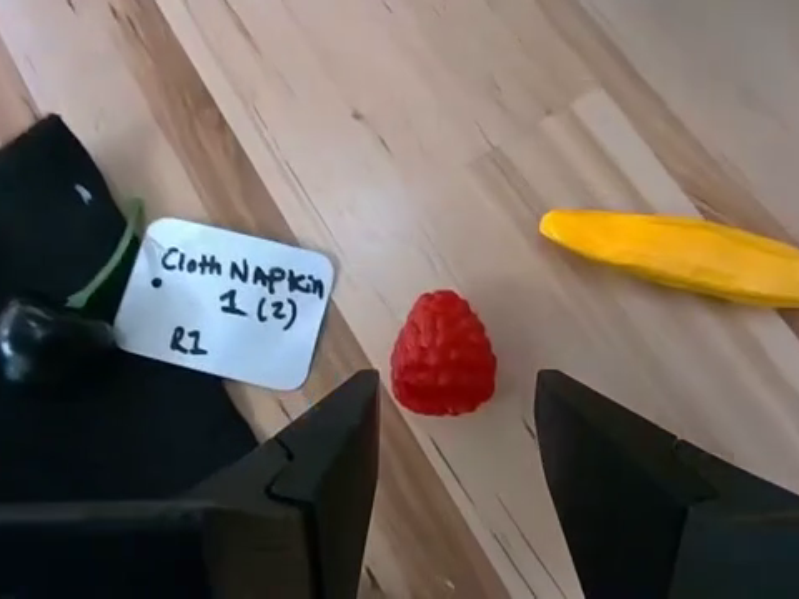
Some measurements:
Q1. From the camera's perspective, if the gripper moves sideways to knock the white label seen at (223,303) aside, is the gripper side closest to the white label seen at (223,303) its right or left?
A1. Left

Q2. Taking error as where the robot ended minus where it should be, in image x increasing rightward: if it should be at the red raspberry seen at (441,351) but ended at the white label seen at (223,303), is the error negative or positive?
A2. Negative

